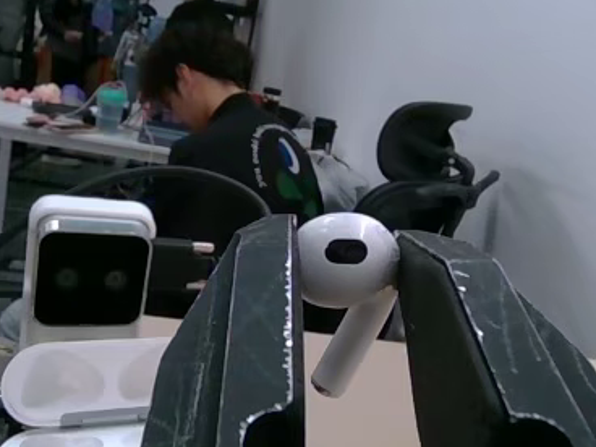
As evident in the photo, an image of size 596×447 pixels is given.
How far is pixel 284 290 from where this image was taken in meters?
0.07

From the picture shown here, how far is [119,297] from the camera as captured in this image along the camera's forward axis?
0.24m

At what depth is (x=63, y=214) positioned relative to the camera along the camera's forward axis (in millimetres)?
231

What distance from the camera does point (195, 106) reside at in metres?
1.26

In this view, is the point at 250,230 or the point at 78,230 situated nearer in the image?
the point at 250,230

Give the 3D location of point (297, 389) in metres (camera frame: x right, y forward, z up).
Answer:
(0.000, 0.060, -0.016)

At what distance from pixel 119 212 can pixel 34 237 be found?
3.1 cm

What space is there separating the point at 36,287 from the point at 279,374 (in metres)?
0.19

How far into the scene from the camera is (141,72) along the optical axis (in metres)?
1.30

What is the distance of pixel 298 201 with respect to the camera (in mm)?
1098

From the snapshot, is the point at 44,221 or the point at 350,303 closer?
the point at 350,303

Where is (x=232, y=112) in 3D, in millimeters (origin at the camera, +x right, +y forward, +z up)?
(-125, 1214, 212)

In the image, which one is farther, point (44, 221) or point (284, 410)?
point (44, 221)

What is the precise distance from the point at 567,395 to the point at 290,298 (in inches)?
1.17

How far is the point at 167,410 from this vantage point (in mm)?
61

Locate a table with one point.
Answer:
[2, 120]

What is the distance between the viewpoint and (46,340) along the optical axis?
23.1cm
